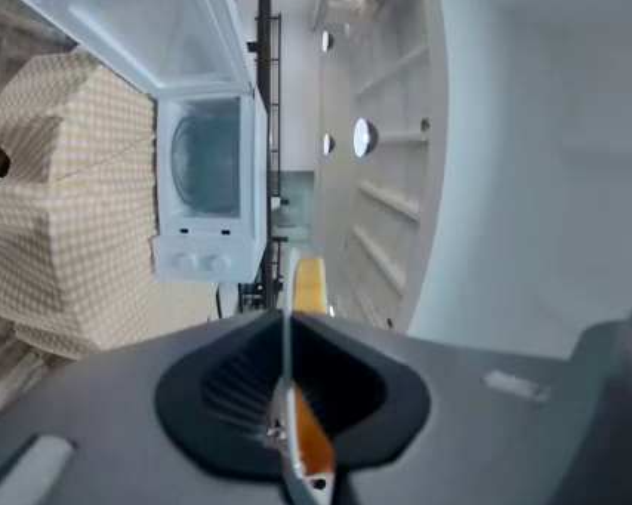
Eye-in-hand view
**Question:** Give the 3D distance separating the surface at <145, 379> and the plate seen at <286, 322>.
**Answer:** Approximately 6.5 cm.

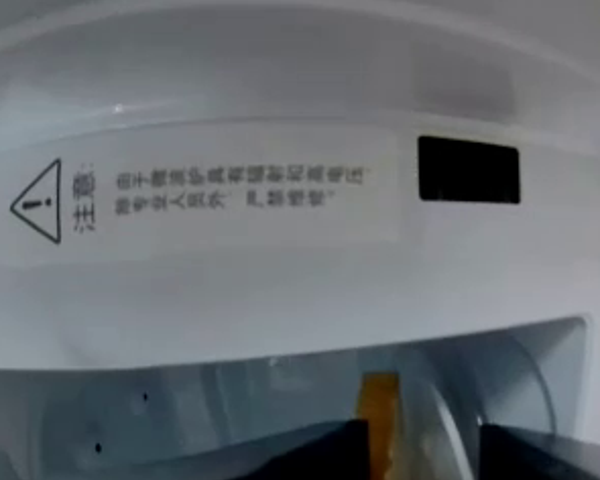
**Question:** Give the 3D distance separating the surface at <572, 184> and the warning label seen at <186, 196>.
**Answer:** Approximately 8.5 cm.

